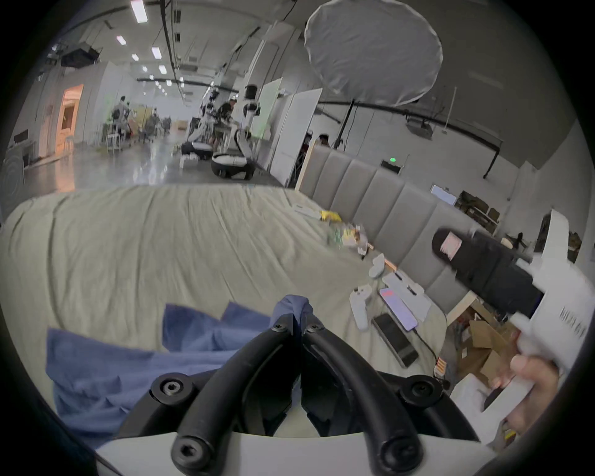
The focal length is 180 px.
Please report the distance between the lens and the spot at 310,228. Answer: 28.9in
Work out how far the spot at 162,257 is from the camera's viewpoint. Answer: 13.7in
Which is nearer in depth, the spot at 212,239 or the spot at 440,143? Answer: the spot at 212,239
